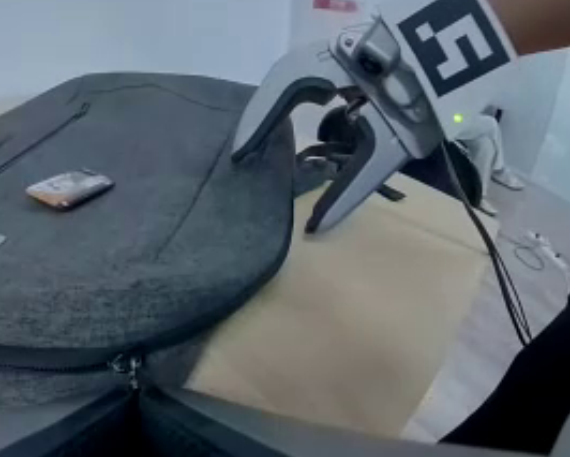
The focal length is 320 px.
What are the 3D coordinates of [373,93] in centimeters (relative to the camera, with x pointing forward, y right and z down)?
(23.7, 6.6, -9.2)

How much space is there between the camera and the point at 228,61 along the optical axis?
3.942 feet

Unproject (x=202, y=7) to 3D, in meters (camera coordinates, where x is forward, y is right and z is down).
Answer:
(0.997, -0.218, -0.769)

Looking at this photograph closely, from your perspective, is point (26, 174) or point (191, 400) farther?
point (26, 174)

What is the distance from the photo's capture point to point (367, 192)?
10.03 inches

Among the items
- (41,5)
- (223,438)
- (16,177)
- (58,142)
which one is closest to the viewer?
(223,438)

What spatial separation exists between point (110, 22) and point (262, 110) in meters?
0.853

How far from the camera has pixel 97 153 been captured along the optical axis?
0.861 feet

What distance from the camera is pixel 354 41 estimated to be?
8.62 inches

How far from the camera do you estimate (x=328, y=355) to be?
0.655 feet

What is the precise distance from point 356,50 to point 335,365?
195 mm

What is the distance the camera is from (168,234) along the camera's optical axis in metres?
0.206

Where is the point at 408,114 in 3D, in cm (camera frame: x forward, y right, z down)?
(23.2, 8.7, -7.5)

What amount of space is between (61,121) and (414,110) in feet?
1.079

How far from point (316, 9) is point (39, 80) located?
1.192 metres

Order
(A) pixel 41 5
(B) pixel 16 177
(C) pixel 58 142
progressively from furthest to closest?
(A) pixel 41 5, (C) pixel 58 142, (B) pixel 16 177

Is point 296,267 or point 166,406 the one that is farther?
point 296,267

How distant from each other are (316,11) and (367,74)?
55.40 inches

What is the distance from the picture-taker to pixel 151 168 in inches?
10.58

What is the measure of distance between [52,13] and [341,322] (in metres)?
0.956

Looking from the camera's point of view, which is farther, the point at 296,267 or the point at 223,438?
the point at 296,267

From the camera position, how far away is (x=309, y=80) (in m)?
0.240

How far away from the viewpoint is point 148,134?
31.2 centimetres
